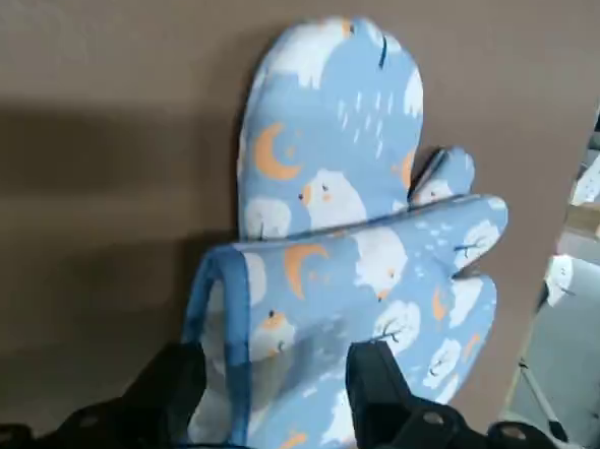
Input: what depth is point (520, 342) at
a. 35 inches b. 17 inches c. 74 inches d. 8 inches
Output: b.
Input: How far does point (476, 231) sit from point (520, 342)?
a. 16 inches b. 26 inches c. 6 inches d. 10 inches
Output: d.
Input: Looking at this photo, would you say point (564, 317) is nearer to the camera than point (80, 261)?
a. Yes b. No
Output: b.
